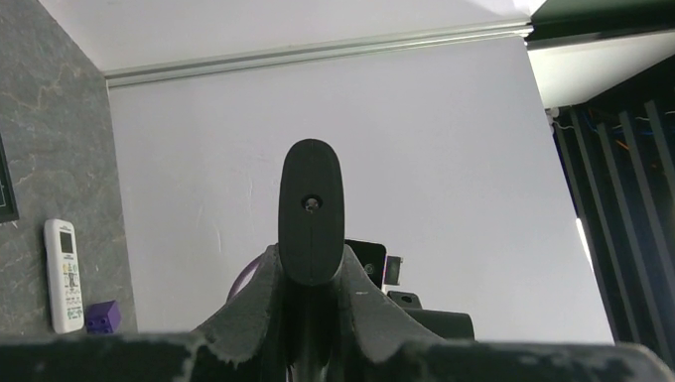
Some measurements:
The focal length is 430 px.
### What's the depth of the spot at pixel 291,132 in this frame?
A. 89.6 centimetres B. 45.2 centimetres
A. 89.6 centimetres

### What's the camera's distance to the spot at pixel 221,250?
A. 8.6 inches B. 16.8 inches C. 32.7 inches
C. 32.7 inches

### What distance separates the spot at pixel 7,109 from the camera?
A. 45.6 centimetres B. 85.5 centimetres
A. 45.6 centimetres

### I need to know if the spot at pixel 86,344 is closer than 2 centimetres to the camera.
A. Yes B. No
B. No

